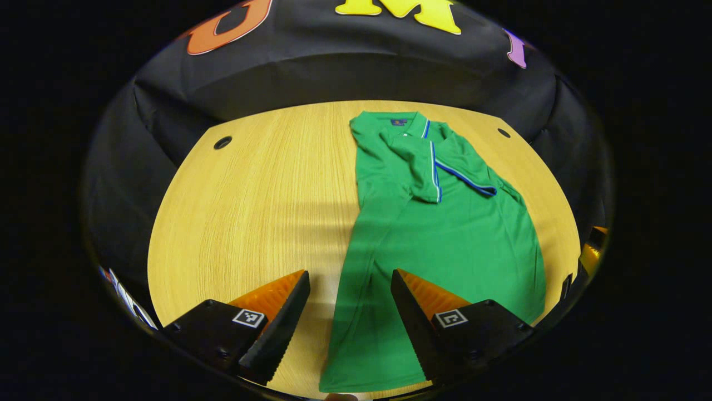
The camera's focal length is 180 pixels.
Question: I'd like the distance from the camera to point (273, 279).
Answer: It's about 17.7 cm away.

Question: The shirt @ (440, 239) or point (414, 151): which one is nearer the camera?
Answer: the shirt @ (440, 239)

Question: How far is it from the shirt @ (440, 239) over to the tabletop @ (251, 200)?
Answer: Roughly 27.2 cm in a straight line.

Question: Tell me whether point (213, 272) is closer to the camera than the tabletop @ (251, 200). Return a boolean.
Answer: true

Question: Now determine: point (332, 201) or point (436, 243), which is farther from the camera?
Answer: Farther: point (332, 201)

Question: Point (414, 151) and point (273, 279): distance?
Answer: It's about 28.8 cm.

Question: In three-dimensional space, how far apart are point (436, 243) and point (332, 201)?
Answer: I get 14.9 cm.

